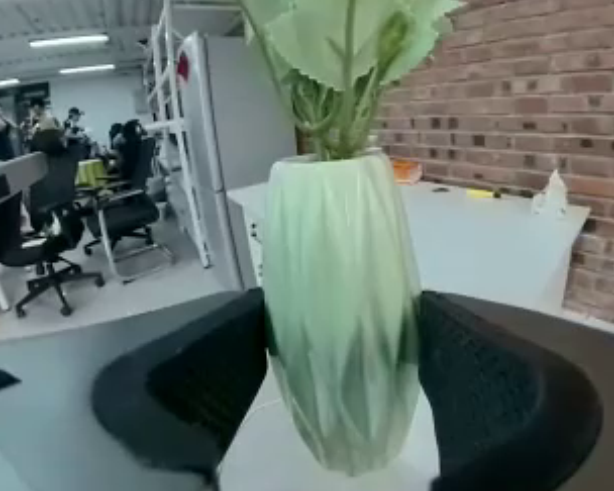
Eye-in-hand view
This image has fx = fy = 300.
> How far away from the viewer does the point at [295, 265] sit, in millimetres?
90
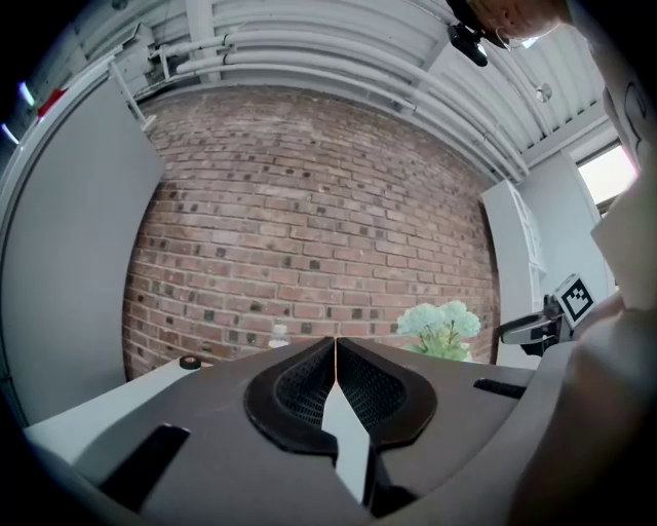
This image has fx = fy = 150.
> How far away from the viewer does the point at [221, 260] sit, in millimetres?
501
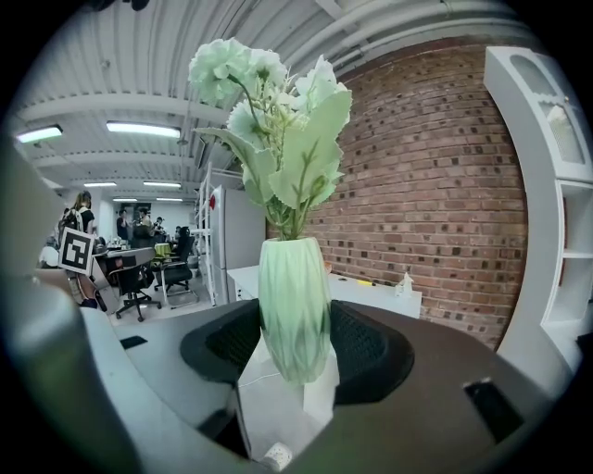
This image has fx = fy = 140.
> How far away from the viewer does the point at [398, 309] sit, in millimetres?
465
